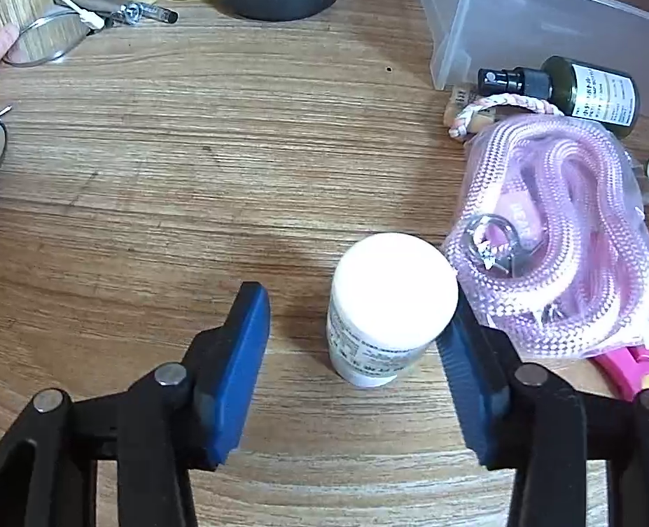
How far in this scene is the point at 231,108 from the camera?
0.646 feet

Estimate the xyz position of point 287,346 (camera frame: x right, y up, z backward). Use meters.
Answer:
(-0.012, -0.027, -0.139)

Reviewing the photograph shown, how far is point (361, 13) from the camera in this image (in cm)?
25.8

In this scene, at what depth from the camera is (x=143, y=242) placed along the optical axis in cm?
15.5

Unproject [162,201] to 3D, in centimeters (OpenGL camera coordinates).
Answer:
(-6.6, 2.3, -16.5)

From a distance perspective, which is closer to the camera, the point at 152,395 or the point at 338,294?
the point at 152,395

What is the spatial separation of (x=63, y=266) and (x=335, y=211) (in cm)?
11.1

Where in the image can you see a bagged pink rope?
(556, 229)

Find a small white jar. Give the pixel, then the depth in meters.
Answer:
(391, 308), 0.094 meters

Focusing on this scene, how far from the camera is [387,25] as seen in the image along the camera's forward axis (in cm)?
25.1

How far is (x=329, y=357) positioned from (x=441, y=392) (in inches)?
1.50

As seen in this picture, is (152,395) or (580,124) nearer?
(152,395)

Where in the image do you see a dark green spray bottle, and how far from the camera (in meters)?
[570,86], 0.173 meters

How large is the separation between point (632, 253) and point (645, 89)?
166mm

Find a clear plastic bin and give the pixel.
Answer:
(577, 19)

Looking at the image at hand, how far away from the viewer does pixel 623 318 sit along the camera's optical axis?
109mm

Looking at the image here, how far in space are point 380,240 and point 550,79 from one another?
0.503 ft

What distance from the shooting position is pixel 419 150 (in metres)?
0.190

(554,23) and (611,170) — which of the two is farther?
(554,23)

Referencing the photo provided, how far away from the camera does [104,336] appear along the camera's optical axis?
0.440 ft

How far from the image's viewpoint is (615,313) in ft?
0.365
